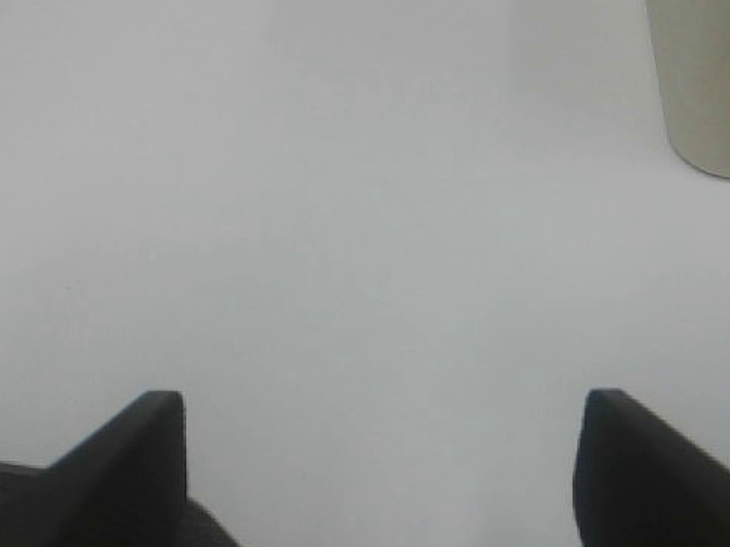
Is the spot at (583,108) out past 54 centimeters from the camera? Nope
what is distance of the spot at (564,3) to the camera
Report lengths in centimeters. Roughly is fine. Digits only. 47
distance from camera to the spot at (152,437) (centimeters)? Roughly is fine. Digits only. 10
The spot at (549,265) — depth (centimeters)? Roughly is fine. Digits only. 37
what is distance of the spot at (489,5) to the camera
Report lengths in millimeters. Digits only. 471
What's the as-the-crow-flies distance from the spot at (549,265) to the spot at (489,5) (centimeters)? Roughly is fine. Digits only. 19
